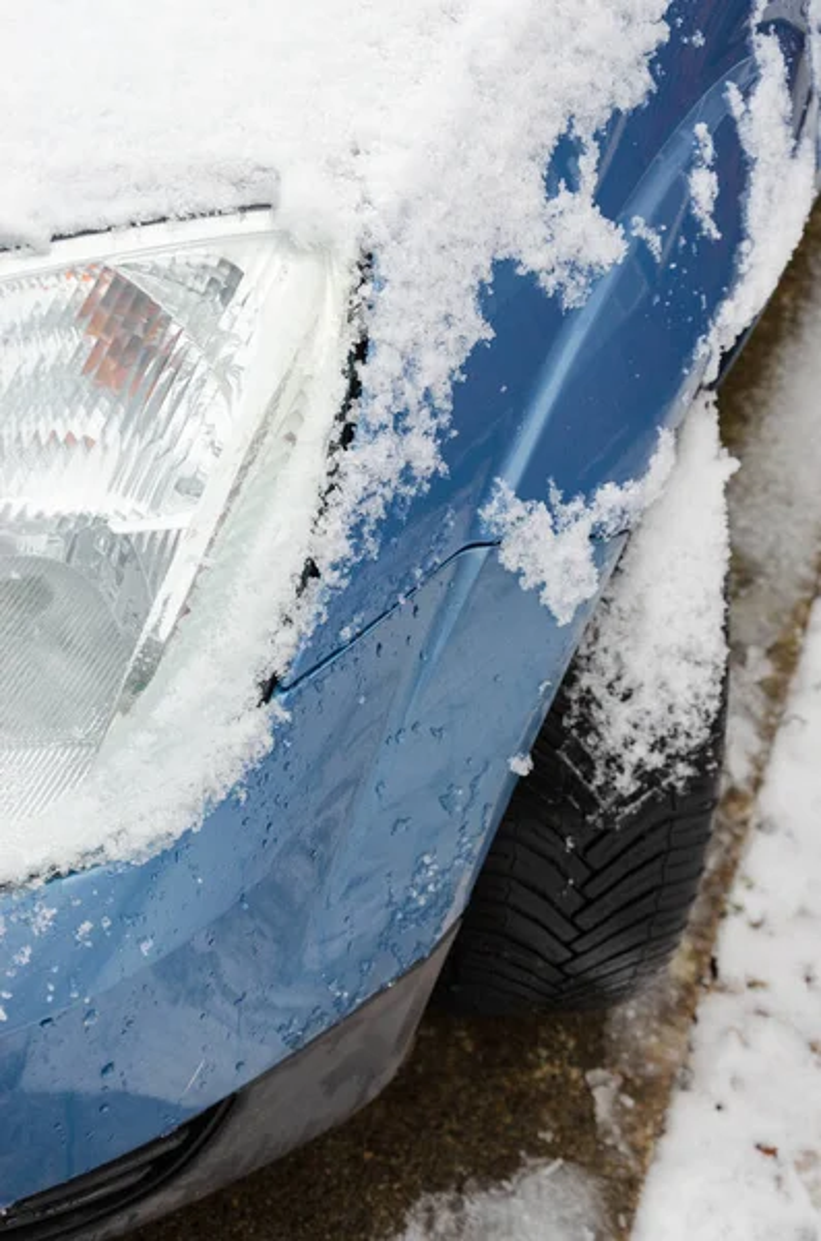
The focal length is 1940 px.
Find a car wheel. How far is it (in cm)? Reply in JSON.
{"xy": [582, 880], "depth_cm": 139.6}
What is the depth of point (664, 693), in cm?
139.5
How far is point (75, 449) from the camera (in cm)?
113.3
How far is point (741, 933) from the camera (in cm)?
161.3
